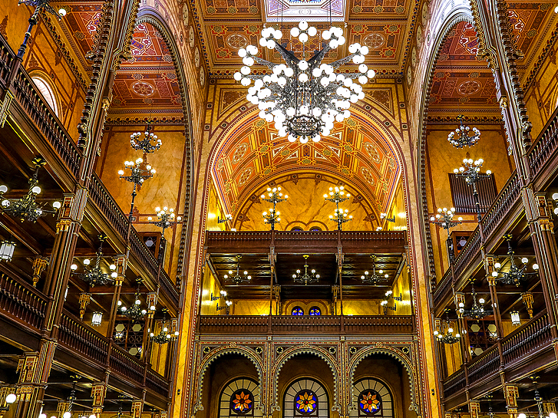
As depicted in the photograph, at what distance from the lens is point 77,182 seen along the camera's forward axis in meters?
12.1

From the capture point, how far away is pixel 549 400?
12.9 meters

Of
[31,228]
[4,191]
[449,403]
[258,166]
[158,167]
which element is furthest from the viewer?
[258,166]

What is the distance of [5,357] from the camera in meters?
11.5

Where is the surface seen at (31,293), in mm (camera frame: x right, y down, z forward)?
(-4772, 1622, 10118)

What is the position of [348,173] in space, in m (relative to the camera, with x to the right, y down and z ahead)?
(4.14, -2.12, 30.19)

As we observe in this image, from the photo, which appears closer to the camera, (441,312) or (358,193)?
(441,312)

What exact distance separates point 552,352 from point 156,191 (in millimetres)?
17119

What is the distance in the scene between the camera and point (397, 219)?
983 inches

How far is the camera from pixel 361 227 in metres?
29.7

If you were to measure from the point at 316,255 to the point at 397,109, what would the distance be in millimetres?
7850

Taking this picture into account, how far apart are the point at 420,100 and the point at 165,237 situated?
12.2 metres

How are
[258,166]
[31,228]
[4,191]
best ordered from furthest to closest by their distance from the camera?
[258,166] → [31,228] → [4,191]

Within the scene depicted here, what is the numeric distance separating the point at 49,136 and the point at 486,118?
19366 millimetres

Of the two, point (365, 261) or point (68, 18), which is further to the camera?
point (365, 261)

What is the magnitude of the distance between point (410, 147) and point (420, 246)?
4.57 metres

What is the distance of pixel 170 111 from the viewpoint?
79.2 feet

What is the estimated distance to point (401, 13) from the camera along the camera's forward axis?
69.2ft

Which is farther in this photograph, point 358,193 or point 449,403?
point 358,193

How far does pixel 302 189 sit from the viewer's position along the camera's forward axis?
30.9 metres

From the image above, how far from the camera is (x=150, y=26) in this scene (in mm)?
19803

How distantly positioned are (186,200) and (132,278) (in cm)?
491

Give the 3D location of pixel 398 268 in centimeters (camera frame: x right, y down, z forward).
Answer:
(593, 296, 2500)
